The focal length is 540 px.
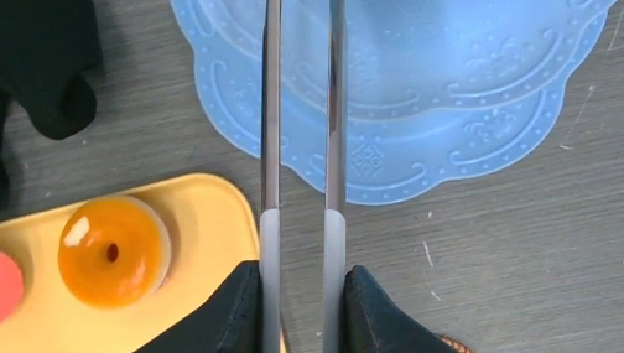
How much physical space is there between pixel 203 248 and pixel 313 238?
0.232 feet

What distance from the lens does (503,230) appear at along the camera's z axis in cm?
33.5

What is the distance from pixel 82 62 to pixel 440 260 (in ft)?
0.780

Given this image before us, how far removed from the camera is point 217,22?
23.5 cm

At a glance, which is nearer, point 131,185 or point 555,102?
point 555,102

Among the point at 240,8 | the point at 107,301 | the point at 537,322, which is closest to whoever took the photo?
the point at 240,8

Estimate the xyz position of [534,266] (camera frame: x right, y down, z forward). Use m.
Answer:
(0.140, 0.057, 0.332)

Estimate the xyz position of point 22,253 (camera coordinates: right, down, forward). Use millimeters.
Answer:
(-188, 50, 345)

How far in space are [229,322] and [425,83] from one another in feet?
0.538

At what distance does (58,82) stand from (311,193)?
6.18 inches

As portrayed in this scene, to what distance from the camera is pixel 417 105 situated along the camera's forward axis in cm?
23.1

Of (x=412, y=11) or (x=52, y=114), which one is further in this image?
(x=52, y=114)

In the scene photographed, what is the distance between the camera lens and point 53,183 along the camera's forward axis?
0.352 m

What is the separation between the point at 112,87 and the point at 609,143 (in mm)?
322

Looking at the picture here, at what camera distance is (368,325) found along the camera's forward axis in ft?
0.317

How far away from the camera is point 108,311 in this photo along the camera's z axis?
1.113 ft

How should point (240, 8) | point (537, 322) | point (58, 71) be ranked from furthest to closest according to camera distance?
point (537, 322) → point (58, 71) → point (240, 8)

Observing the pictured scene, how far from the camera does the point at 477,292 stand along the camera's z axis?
13.08 inches

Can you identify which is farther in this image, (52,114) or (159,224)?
(159,224)

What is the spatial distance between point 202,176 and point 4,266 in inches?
5.21

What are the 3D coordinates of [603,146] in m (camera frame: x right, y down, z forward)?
(0.184, -0.019, 0.338)

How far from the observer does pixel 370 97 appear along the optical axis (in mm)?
231

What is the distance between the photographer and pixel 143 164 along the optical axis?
0.351 metres
